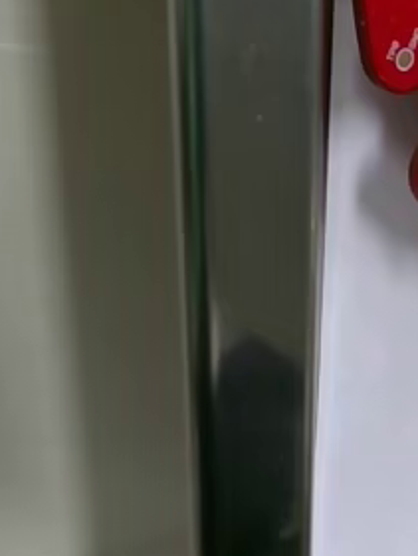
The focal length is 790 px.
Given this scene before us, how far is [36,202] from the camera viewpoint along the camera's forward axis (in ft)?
0.305

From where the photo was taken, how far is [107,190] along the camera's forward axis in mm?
94

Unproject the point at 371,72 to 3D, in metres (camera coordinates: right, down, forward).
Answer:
(0.020, -0.026, 0.097)

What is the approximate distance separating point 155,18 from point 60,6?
0.035 ft

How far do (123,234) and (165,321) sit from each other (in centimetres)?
1.3

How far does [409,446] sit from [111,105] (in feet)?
0.238

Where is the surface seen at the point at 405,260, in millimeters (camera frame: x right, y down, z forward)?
(29, -3, 113)

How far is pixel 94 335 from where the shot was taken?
10.1cm

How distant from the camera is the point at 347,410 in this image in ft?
0.392

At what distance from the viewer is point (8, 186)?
9.1 centimetres

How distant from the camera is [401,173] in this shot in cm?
10.8

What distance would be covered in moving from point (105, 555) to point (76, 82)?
66 millimetres

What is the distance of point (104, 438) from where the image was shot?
106 mm

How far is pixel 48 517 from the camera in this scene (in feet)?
0.350
